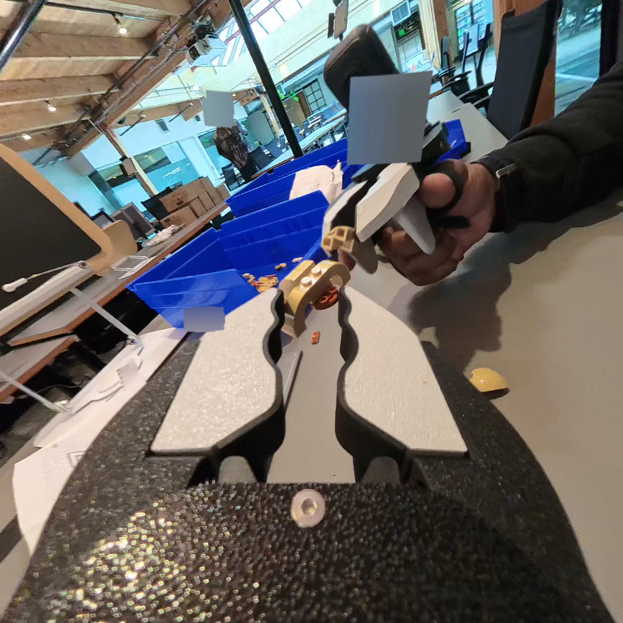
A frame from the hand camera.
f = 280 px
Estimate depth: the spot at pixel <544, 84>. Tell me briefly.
Somewhere near 1.13 m.

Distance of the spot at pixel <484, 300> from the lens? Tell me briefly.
0.25 m, roughly.

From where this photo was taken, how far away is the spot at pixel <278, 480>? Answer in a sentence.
The depth is 0.20 m.

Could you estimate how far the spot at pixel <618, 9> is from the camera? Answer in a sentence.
I'd say 0.55 m.

